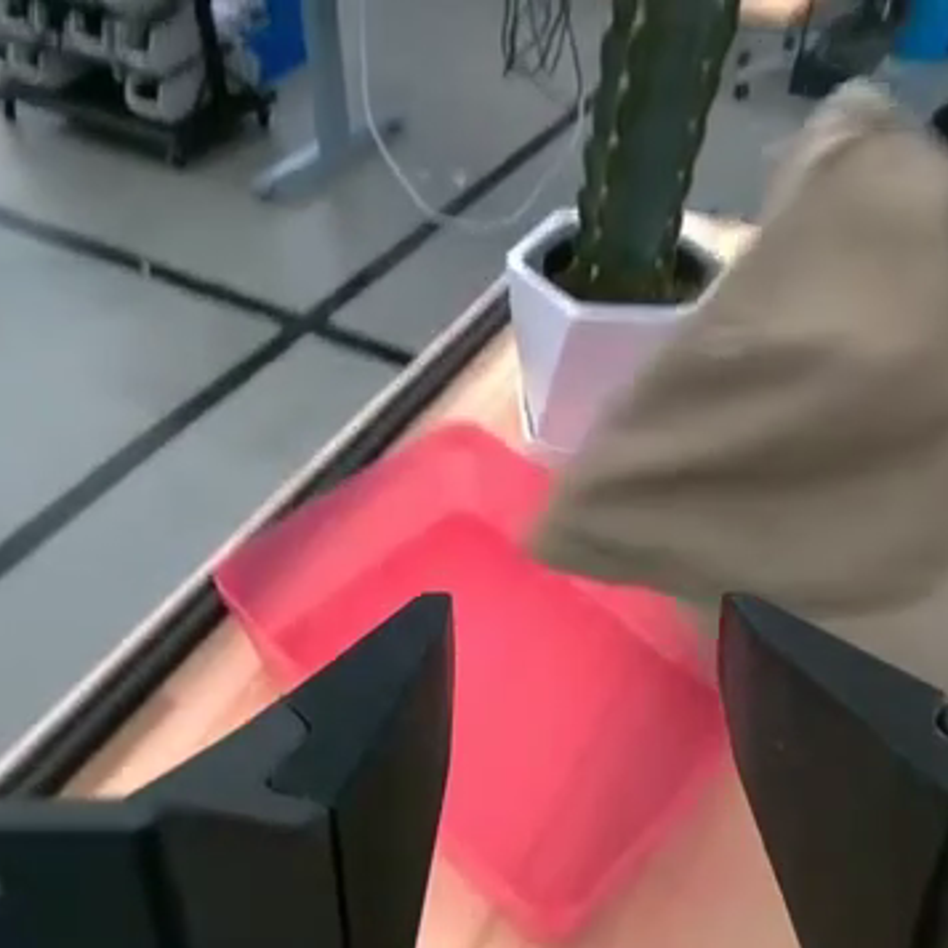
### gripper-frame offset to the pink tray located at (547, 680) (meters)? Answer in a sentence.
The TCP reaches the pink tray located at (547, 680) after a tool-frame translation of 0.008 m right, 0.216 m down and 0.329 m forward.

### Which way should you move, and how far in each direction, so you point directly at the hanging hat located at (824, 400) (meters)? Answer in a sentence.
Aiming the tool tip at the hanging hat located at (824, 400) without moving forward requires 0.066 m right and 0.003 m up.

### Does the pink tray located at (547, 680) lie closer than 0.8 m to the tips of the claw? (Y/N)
Y

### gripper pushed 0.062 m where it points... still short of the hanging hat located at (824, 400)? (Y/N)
Y

